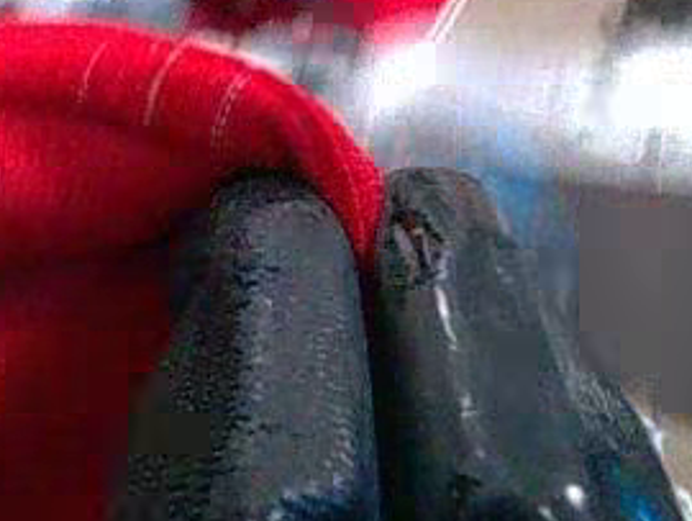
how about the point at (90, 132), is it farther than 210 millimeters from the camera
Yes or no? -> no
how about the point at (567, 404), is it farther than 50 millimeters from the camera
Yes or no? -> yes
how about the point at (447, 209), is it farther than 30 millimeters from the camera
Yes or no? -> yes
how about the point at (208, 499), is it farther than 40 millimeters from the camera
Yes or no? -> yes
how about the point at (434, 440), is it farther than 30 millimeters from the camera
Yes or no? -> yes
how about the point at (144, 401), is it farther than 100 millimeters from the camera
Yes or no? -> no
